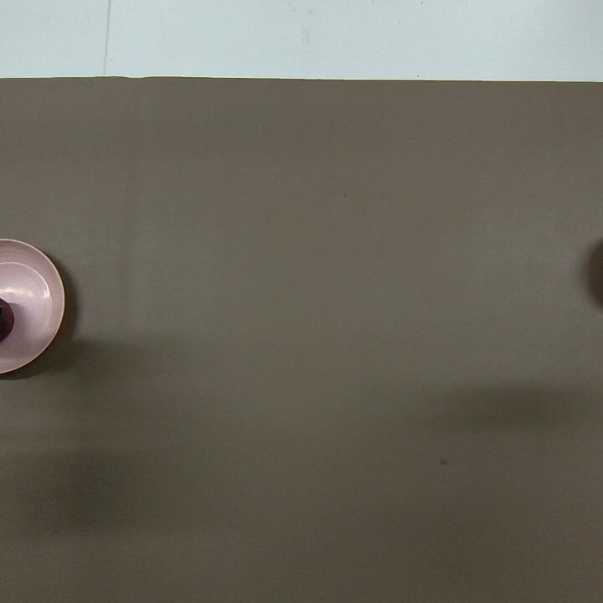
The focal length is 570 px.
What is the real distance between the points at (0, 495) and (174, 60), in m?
0.711
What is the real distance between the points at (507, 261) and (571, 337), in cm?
15.2
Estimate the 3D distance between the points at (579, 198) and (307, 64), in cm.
48.6
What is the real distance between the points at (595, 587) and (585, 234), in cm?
52.3
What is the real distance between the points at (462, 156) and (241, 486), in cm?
61.5
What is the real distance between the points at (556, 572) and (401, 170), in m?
0.644
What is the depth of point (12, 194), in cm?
89.5
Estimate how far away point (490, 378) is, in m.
0.866
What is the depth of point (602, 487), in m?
0.849
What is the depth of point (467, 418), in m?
0.859
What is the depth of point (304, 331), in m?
0.877
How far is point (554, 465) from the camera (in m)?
0.852
